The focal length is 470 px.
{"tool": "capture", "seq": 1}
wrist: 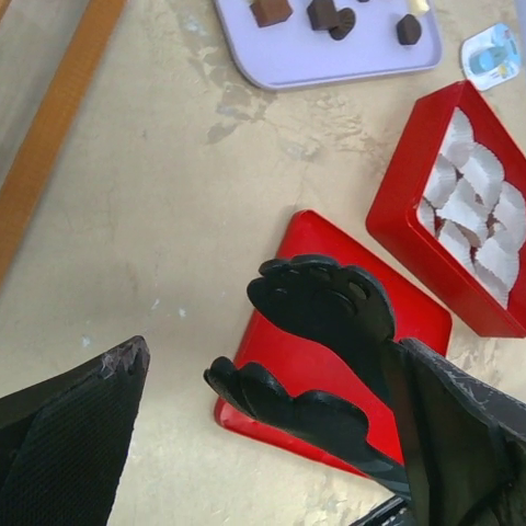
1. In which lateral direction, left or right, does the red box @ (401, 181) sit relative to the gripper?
right
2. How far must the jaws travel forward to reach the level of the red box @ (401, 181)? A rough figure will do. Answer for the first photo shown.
31 centimetres
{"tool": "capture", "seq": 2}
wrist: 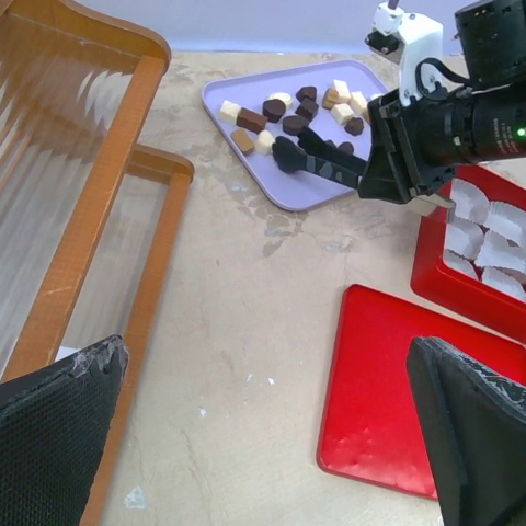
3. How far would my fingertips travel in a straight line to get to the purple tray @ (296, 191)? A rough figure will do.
45 centimetres
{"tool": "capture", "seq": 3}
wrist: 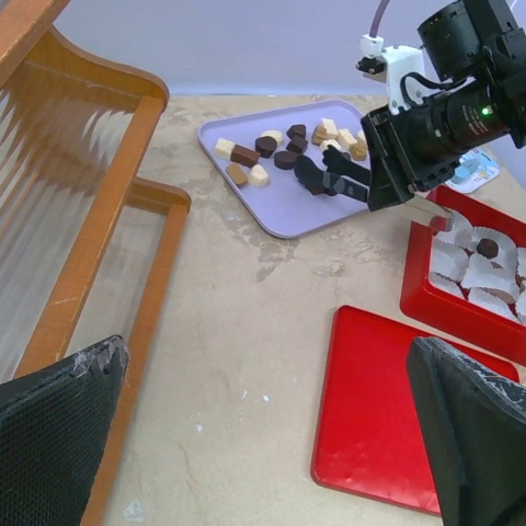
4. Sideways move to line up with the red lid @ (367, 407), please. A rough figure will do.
right by 8 centimetres
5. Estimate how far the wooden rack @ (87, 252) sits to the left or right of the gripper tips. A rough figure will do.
left by 14 centimetres
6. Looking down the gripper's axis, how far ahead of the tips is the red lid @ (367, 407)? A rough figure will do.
14 centimetres
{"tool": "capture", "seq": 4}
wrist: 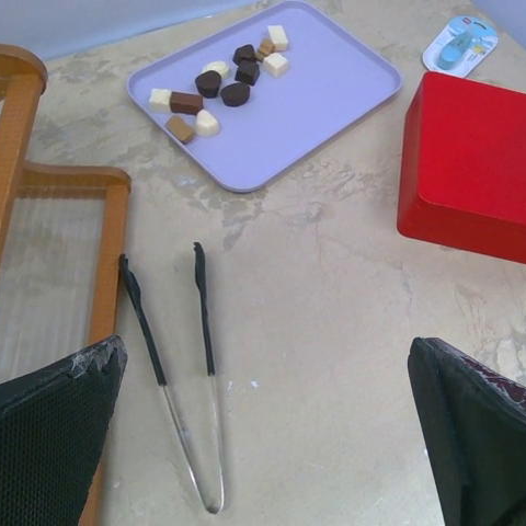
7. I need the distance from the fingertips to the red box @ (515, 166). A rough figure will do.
45 centimetres
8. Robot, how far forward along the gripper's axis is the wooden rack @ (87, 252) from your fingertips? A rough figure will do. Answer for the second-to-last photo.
14 centimetres
